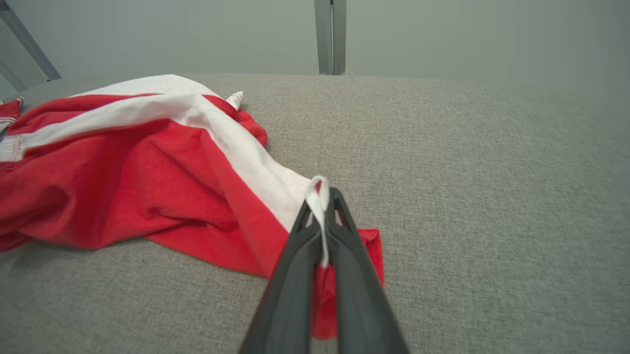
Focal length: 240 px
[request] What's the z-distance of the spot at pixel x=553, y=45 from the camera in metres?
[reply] 0.496
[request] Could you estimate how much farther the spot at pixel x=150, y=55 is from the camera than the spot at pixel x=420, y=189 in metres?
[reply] 0.480
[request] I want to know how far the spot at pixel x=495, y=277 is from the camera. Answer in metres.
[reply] 0.137
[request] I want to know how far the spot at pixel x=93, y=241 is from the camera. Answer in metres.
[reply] 0.160
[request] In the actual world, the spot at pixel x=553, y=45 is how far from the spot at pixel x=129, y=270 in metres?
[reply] 0.795
